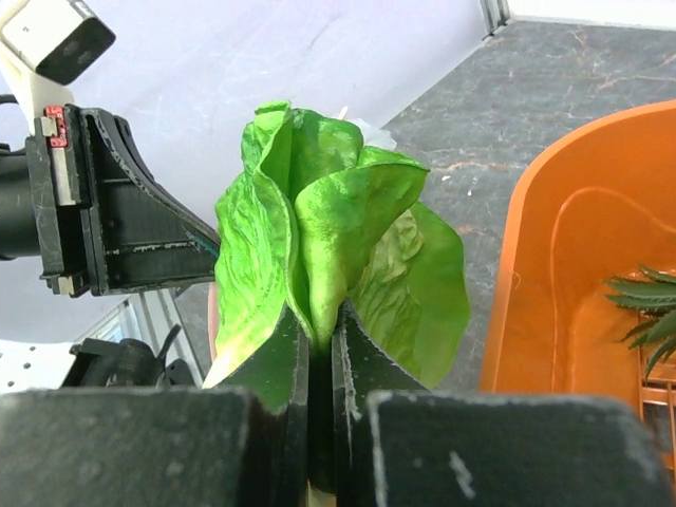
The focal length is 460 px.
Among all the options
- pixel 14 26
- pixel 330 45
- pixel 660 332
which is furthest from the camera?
pixel 330 45

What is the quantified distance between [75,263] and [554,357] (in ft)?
0.99

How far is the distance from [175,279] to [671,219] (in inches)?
12.96

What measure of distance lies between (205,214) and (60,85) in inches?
19.55

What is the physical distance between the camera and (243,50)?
639 mm

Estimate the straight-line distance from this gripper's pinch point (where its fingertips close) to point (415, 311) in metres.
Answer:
0.03

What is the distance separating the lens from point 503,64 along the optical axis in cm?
67.5

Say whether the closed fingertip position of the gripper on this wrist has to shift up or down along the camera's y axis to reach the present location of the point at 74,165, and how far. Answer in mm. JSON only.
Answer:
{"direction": "up", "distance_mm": 61}

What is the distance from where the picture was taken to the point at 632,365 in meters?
0.32

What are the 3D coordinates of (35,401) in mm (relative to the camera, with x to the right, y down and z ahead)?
(-23, 11, 33)

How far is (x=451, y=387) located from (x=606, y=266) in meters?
0.16

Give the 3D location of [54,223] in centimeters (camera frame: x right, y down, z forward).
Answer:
(-14.1, -1.5, 22.2)

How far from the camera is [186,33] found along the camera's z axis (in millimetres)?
595

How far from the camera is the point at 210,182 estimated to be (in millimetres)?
705

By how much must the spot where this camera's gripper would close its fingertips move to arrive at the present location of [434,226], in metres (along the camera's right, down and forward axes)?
(0.038, -0.027, 0.010)

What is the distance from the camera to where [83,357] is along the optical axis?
1.317 ft

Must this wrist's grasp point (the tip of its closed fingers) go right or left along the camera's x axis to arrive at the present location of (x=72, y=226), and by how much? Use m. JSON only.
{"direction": "left", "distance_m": 0.133}

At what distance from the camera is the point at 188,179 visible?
68.6 cm

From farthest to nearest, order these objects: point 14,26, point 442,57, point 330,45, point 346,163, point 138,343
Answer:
point 442,57
point 330,45
point 138,343
point 14,26
point 346,163

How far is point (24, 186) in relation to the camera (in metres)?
0.23

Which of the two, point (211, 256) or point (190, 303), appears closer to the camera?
point (211, 256)

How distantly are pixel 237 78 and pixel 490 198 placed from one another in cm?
39.3

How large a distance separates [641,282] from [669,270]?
0.178 ft

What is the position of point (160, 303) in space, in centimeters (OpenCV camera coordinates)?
(-26.7, 7.5, 67.7)

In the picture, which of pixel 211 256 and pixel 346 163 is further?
pixel 211 256

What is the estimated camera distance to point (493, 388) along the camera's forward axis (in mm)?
212

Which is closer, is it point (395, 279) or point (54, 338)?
point (395, 279)
